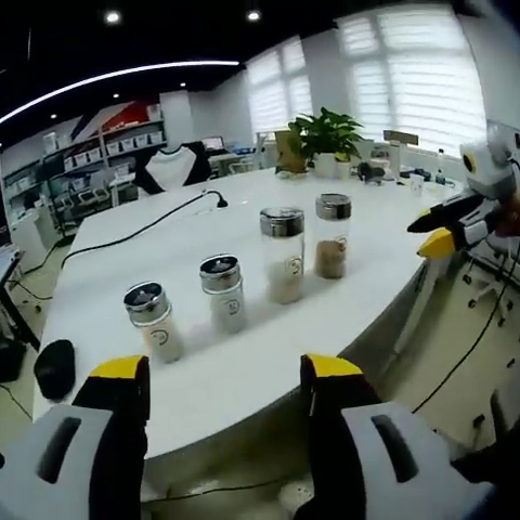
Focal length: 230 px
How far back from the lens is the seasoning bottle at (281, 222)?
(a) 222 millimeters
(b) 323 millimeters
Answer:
a
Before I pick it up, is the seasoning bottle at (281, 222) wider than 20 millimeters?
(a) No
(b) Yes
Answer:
b
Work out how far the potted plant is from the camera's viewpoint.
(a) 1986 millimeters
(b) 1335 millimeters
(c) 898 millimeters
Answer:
c
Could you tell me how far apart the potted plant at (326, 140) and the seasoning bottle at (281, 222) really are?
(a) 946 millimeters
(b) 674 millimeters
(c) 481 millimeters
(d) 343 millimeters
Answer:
a
